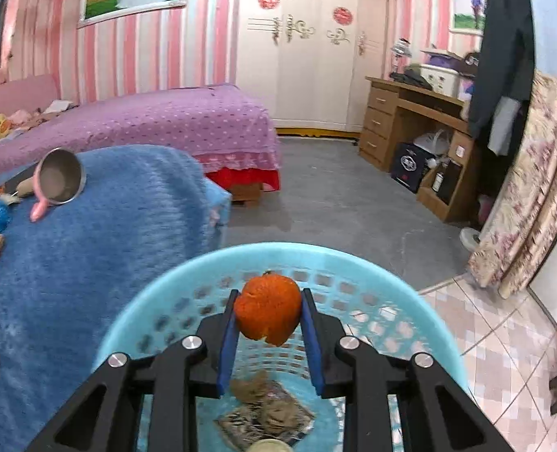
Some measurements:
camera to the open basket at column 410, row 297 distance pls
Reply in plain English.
The open basket at column 410, row 297 sits 181 mm from the camera.
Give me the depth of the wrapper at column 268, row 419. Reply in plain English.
From the look of it, the wrapper at column 268, row 419 is 247 mm from the camera.
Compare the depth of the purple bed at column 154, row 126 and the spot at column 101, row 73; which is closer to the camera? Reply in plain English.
In the depth comparison of the purple bed at column 154, row 126 and the spot at column 101, row 73, the closer one is the purple bed at column 154, row 126.
